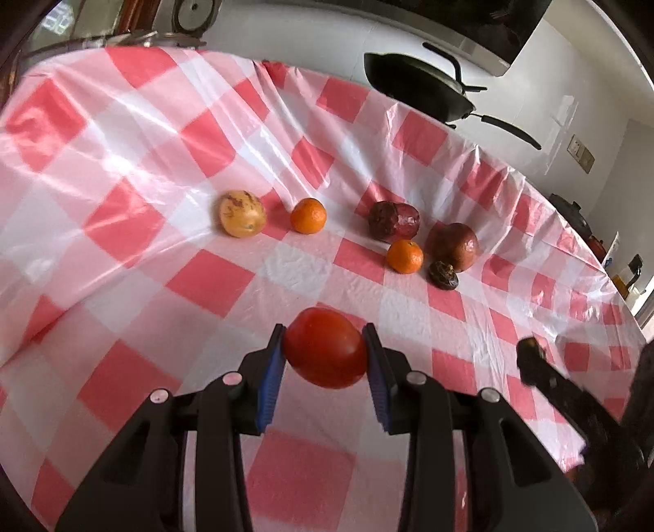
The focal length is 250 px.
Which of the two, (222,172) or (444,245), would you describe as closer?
(222,172)

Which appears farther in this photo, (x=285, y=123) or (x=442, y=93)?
(x=442, y=93)

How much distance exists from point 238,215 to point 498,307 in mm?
362

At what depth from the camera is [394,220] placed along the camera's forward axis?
288 mm

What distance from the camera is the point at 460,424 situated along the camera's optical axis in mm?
61

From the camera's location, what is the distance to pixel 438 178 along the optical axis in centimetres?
29.5

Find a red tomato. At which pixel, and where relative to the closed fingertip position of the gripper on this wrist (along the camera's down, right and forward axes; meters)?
(325,353), offset (-0.003, 0.000, -0.037)

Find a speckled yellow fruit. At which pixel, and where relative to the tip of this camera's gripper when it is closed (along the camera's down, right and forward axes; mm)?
[241,213], offset (-85, -75, 81)

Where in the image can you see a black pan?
(417, 87)

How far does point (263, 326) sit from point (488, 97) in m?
1.001

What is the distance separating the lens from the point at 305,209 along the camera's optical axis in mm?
254

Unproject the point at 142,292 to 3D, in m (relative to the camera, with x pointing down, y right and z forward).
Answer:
(0.017, -0.138, 0.151)

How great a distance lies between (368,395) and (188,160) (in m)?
0.232

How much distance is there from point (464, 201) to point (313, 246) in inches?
8.63

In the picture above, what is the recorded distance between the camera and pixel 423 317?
23.8cm

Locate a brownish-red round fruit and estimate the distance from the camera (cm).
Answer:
(454,246), 28.8 cm

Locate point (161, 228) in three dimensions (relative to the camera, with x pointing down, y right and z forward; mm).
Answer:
(-35, -138, 176)

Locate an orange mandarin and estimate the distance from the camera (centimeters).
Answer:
[405, 256], 26.5 centimeters

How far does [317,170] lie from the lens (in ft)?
1.027

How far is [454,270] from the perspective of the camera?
302mm

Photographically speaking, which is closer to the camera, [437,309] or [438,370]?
[438,370]

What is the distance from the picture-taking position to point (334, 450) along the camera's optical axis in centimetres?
12.1

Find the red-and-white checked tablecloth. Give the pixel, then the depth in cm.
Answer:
[123, 229], 14.6 cm
